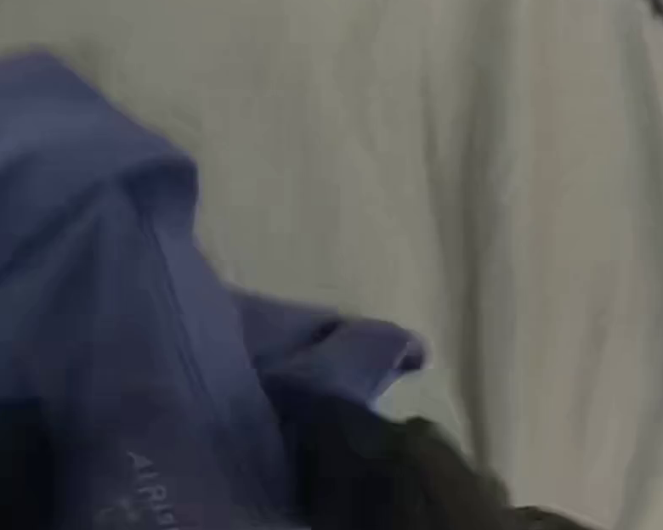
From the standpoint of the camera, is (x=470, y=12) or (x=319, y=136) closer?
(x=319, y=136)

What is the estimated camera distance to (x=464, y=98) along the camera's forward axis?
0.160 m

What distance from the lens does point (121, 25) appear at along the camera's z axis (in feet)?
0.542

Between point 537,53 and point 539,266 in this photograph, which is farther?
point 537,53

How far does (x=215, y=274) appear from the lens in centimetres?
12.9

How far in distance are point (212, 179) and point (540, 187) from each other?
0.104 m

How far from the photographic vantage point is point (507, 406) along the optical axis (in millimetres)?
124

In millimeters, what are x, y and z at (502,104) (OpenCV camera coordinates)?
(62, -52, 160)

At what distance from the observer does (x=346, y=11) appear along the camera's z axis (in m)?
0.173

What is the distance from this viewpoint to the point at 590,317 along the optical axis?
0.443 feet

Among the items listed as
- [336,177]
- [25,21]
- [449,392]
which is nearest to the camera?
[449,392]

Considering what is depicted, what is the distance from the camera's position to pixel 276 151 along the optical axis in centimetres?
14.7

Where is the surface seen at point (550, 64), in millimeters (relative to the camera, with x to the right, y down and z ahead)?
(89, -71, 169)

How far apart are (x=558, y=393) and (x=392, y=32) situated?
0.439 ft

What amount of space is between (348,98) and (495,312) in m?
0.082

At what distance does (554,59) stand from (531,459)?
0.140 meters

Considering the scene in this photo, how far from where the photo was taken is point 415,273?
13.6cm

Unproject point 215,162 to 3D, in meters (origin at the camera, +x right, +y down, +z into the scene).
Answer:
(-0.035, -0.032, 0.144)

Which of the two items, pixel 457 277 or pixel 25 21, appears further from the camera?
pixel 25 21

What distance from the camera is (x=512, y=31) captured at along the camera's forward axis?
175 millimetres

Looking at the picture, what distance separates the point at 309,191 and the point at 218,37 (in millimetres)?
75

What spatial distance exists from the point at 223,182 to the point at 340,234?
3.9cm

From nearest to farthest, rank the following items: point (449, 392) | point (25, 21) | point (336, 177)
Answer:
1. point (449, 392)
2. point (336, 177)
3. point (25, 21)
